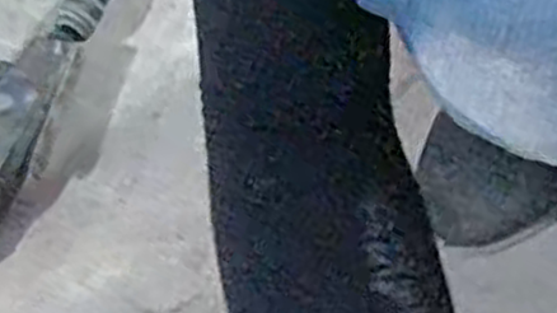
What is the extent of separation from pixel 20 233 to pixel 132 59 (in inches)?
5.93

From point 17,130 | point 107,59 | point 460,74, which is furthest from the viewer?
point 107,59

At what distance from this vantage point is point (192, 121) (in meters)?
0.69

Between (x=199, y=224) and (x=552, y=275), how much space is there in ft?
0.73

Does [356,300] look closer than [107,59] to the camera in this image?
Yes

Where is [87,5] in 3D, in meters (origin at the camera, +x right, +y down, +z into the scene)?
(-0.131, -0.103, 0.678)

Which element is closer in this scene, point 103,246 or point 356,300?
point 356,300

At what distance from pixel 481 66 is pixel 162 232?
0.41 m

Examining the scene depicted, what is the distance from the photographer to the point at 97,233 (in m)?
0.63

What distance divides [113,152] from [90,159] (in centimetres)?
1.7

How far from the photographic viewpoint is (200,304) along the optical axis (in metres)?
0.61

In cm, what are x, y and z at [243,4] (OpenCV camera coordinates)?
(-1.2, -5.0, 33.0)

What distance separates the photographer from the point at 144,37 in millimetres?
711

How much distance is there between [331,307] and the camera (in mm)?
331

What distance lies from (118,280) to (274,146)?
0.999ft

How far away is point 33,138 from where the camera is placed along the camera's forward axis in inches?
24.72

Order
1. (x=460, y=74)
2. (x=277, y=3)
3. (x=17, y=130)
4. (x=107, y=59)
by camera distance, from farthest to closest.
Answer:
1. (x=107, y=59)
2. (x=17, y=130)
3. (x=277, y=3)
4. (x=460, y=74)

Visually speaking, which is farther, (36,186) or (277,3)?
(36,186)

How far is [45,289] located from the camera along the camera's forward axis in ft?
1.99

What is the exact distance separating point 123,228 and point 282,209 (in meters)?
0.32

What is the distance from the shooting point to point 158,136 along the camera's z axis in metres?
0.68

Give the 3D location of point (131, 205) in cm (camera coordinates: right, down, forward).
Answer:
(-9.4, 3.1, 64.7)

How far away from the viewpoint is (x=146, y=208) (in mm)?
649
